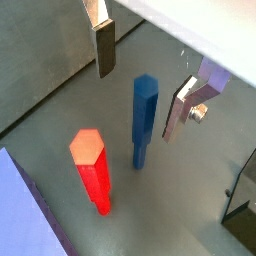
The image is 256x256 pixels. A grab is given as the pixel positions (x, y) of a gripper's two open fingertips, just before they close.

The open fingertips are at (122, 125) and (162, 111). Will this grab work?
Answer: Yes

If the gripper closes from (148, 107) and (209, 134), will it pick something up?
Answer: No

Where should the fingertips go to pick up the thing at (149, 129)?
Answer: [[120, 114], [165, 122]]

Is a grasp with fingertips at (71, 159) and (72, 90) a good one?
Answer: No

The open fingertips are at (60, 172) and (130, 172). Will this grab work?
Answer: Yes

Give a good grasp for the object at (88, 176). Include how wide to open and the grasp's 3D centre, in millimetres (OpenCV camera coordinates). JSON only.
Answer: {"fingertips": [[67, 187], [119, 160]], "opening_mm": 43, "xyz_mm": [-24, 26, 124]}

